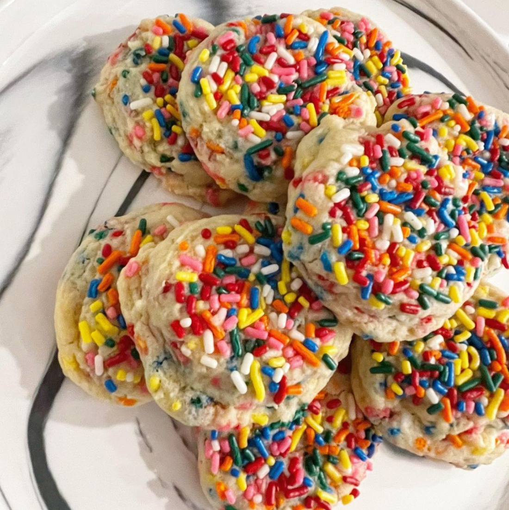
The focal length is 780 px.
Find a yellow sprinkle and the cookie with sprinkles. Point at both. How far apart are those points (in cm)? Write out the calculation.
Yellow sprinkle: at (257, 381), depth ≈ 21.8 cm
Cookie with sprinkles: at (229, 325), depth ≈ 21.7 cm
Gap in the image plane ≈ 1.8 cm
Depth gap = 21.8 − 21.7 = 0.1 cm
Straight-line distance = √(gap in the image plane² + depth gap²) = √(1.8² + 0.1²) = 1.8 cm
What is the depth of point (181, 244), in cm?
22.4
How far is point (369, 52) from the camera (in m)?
0.252
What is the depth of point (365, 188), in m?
0.214
